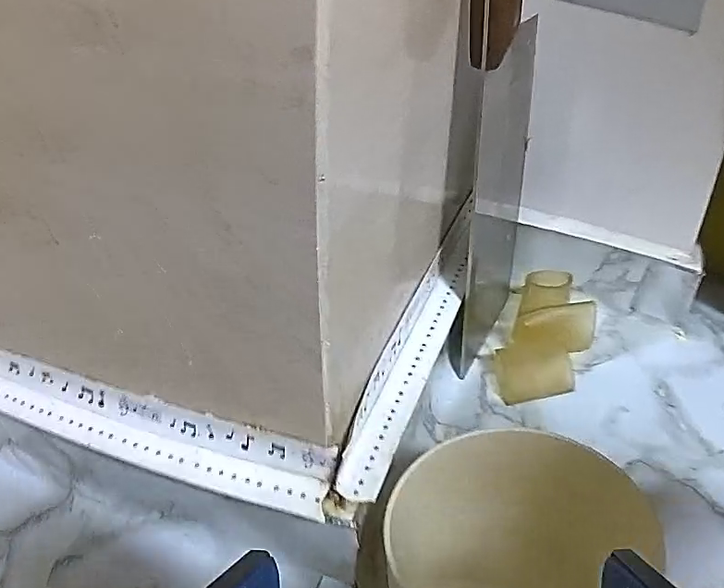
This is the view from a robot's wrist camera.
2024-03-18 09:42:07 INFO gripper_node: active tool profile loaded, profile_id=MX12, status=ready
Prompt: Tell me if the surface at (120,369) is nearer to the camera than 30in.
Response: Yes

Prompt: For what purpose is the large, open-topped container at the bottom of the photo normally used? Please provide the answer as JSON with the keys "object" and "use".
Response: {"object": "open-topped container", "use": "holding or storing items"}

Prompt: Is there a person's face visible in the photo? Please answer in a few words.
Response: No, there is not.

Prompt: From where this photo was taken, how far away is the spot at (492,188)? (in inches) Round it. Answer in a sentence.
Response: Relative to the camera, the spot at (492,188) sits at a depth of 14in.

Prompt: I want to know how far the cream bowl at (521,553) is from the camera. (in inches) Round it. Tell me briefly.
Response: The cream bowl at (521,553) is at a depth of 12in.

Prompt: Quick one: depth of the surface at (528,104)? (in inches) Round it. Answer in a sentence.
Response: The distance between the camera and the surface at (528,104) comes out to 15in.

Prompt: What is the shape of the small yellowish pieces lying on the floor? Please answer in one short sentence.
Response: The small yellowish pieces are roughly cylindrical, like short tubes.

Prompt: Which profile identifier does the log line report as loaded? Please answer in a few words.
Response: Profile MX12

